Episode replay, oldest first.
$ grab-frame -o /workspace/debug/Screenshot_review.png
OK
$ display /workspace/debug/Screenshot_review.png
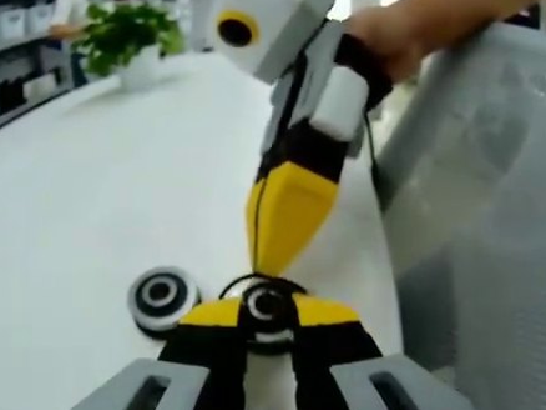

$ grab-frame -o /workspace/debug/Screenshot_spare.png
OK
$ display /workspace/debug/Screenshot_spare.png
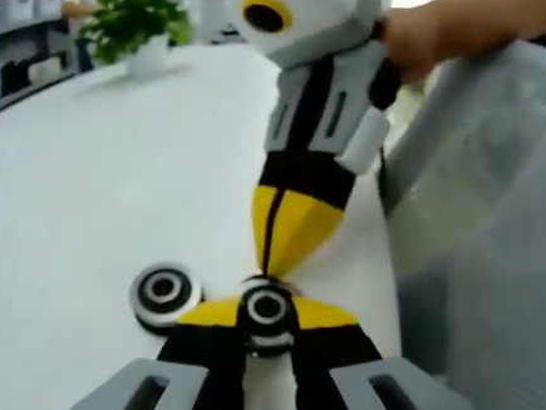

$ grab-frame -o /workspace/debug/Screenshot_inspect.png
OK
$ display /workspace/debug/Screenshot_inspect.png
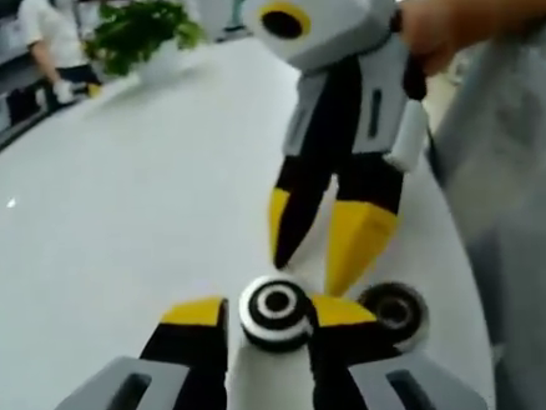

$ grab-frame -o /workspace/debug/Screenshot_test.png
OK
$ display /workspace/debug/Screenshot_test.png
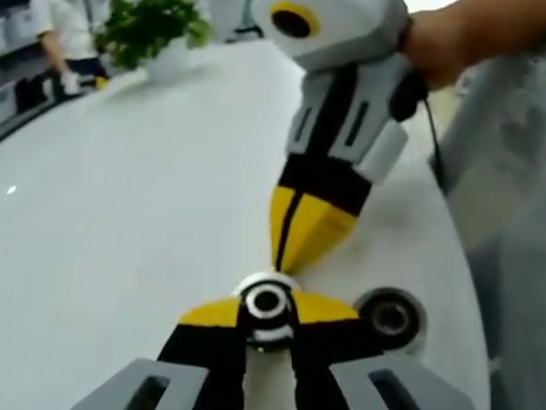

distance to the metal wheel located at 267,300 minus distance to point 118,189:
-12.2 cm.
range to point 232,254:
18.0 cm.
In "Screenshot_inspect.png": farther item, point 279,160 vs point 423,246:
Point 279,160.
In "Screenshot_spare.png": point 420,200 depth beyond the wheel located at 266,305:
8.5 cm.
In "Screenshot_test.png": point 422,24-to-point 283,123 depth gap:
22.9 cm.
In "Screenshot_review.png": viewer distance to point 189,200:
23.1 cm.
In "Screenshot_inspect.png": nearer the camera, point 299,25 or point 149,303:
Point 299,25.
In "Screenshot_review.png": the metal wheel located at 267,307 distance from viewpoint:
12.9 cm.
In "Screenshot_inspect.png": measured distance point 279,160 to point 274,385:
21.4 cm.
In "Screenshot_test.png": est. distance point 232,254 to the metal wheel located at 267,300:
5.7 cm.
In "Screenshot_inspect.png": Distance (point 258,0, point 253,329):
16.6 cm.
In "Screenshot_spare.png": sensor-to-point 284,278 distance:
16.6 cm.
